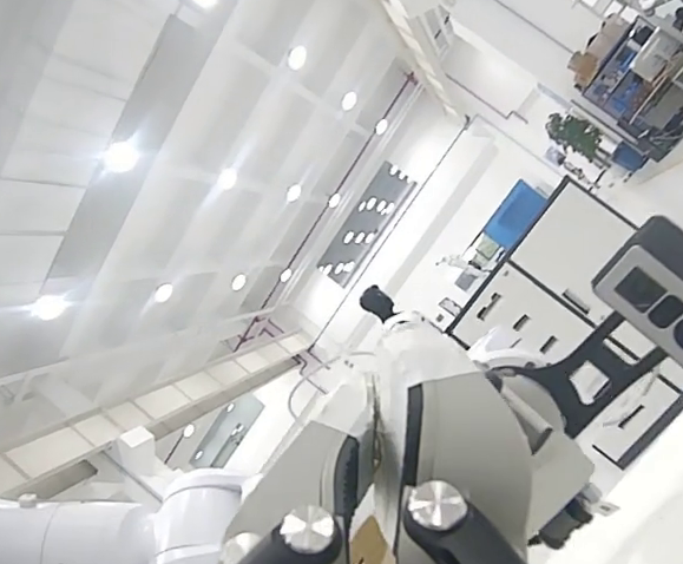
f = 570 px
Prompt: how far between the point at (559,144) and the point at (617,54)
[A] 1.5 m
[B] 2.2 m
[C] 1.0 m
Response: [C] 1.0 m

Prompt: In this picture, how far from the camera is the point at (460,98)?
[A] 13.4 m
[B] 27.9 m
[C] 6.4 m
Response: [C] 6.4 m

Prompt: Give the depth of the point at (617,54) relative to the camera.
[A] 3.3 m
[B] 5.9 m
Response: [B] 5.9 m

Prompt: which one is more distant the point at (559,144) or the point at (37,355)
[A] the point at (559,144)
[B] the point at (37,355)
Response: [A] the point at (559,144)

